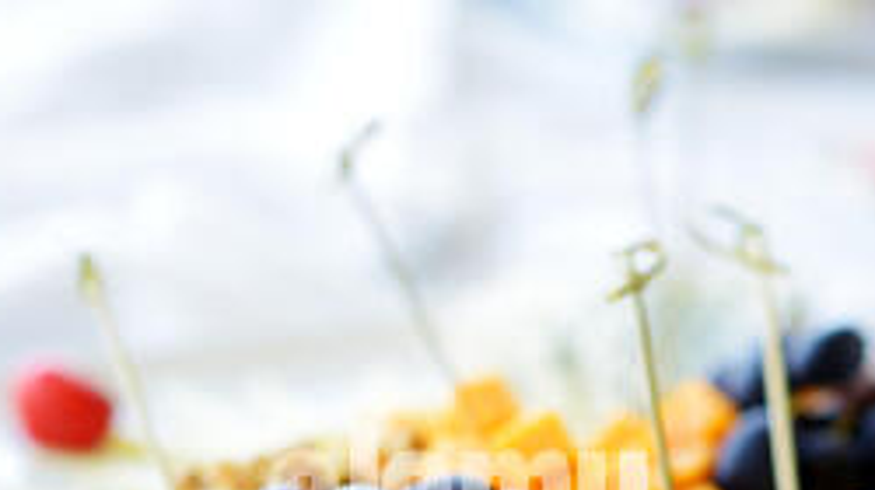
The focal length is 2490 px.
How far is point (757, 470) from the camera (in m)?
0.55
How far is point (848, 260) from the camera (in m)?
0.72
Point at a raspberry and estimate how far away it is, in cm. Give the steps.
Location: (61, 407)
Edge pixels: (15, 379), (106, 432)
Span in the image = √((106 - 15)² + (432 - 379)²) = 105 px
True span ≈ 2.6 cm
Distance from the camera = focal length × true span / span in the image = 2490 × 2.6 / 105 = 61.7 cm
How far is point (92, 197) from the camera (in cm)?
77.9
